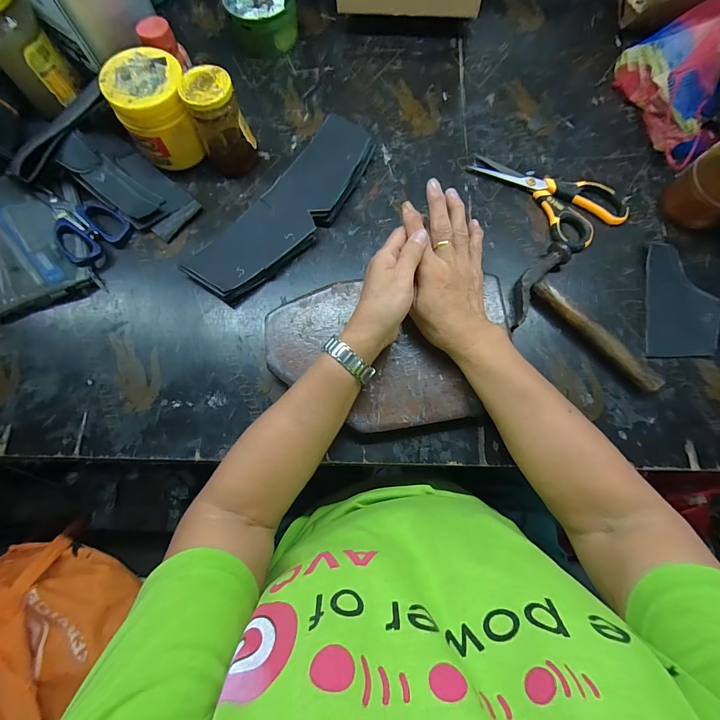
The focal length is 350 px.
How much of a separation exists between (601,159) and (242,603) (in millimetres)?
640

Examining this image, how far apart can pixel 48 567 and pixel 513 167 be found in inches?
34.08

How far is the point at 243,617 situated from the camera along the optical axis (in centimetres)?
22.4

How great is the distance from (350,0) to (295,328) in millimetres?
487

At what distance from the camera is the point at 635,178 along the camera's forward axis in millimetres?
465

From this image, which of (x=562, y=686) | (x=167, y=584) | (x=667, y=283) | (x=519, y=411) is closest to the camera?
(x=562, y=686)

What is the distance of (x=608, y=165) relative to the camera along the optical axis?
0.473m

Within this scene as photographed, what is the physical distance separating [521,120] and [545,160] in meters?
0.075

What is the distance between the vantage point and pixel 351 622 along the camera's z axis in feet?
0.656

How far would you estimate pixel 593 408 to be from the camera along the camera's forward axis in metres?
0.385

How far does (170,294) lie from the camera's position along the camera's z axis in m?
0.431

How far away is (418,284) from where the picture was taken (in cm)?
35.9

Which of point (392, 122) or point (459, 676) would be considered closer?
point (459, 676)

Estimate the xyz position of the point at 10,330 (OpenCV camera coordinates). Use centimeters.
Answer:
(-42.0, -3.5, 42.1)

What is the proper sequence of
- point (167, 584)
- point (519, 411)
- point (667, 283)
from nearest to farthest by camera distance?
1. point (167, 584)
2. point (519, 411)
3. point (667, 283)

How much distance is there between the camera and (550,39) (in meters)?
0.537

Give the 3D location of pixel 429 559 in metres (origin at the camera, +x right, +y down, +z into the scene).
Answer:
(0.050, 0.143, 0.252)

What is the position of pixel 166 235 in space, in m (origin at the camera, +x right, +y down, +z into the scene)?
(-0.246, -0.159, 0.446)

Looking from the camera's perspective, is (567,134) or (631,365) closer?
(631,365)

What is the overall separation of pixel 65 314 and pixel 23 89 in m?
0.303

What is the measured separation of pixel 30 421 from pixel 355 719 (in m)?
0.451

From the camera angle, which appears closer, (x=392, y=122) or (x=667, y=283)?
(x=667, y=283)

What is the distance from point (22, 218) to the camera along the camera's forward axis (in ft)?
1.422
